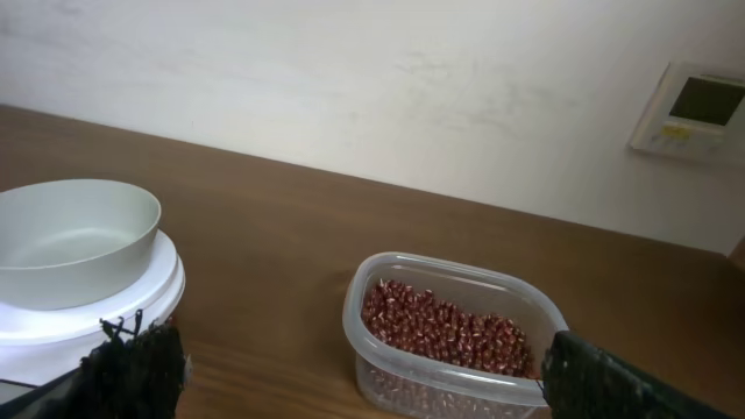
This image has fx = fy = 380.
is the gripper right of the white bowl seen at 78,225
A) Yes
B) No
A
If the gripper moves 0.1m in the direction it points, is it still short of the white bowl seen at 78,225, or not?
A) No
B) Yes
B
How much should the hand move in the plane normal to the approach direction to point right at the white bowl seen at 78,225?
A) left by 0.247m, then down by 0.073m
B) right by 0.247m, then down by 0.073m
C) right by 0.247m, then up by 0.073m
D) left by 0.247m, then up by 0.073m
A
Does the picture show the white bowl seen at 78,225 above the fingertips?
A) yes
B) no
A
